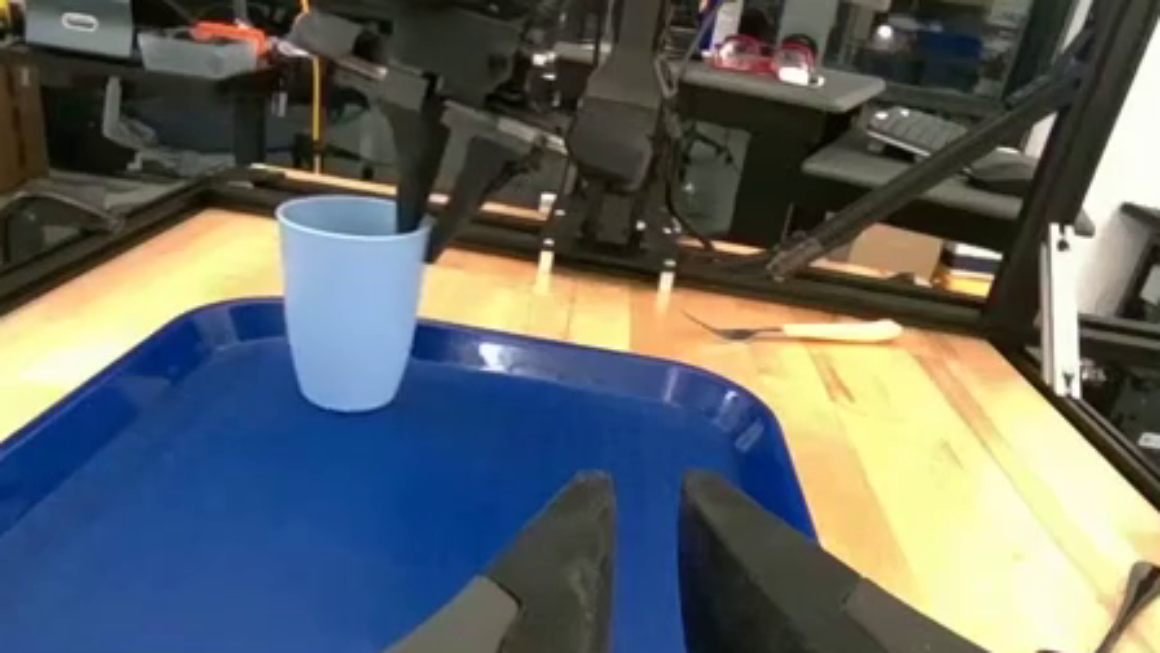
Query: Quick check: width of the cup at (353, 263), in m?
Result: 0.07 m
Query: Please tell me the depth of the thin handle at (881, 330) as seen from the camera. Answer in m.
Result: 0.71 m
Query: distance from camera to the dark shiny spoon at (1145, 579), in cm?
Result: 43 cm
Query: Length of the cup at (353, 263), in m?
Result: 0.12 m
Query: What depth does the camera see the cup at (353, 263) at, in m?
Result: 0.43 m
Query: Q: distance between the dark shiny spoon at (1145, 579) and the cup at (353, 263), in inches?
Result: 17 in
